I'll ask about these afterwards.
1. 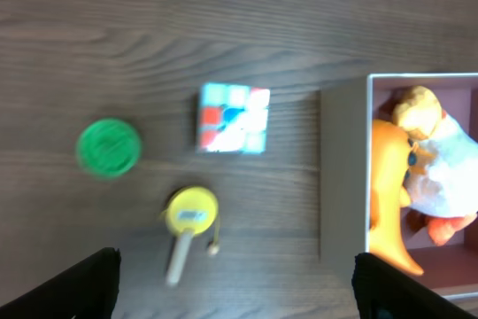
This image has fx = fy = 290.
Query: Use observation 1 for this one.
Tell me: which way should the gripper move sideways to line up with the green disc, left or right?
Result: Left
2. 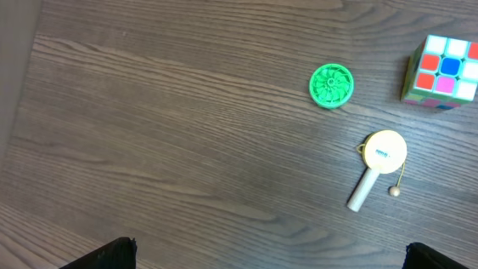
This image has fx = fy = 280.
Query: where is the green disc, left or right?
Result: Right
